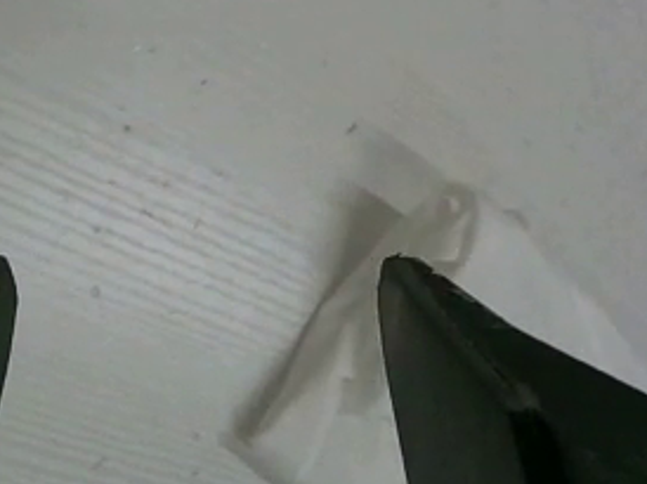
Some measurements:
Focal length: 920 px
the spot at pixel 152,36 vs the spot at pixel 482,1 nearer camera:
The spot at pixel 152,36
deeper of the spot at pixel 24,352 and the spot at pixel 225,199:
The spot at pixel 225,199
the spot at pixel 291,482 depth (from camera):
28.2 centimeters
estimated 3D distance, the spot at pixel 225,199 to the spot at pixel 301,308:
4.2 centimeters
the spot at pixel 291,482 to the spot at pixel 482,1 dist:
18.0 centimeters
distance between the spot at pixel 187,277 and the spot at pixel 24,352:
5.1 centimeters
